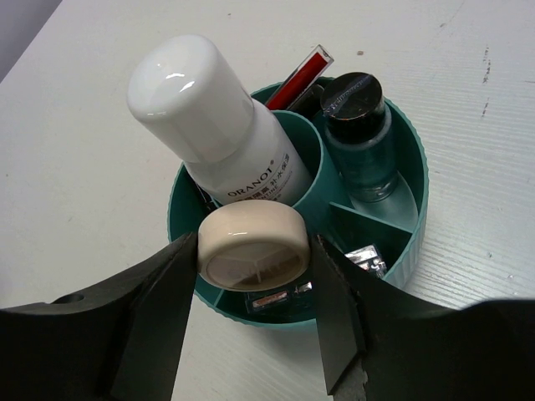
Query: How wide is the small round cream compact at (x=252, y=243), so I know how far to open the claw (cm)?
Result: 4.4
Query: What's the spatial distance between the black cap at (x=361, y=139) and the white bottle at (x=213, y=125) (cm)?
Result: 8.1
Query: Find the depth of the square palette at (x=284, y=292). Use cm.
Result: 17.2
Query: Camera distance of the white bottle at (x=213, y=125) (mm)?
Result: 108
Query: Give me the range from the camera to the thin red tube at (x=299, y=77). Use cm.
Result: 18.8
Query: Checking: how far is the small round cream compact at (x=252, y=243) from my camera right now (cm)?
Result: 12.8
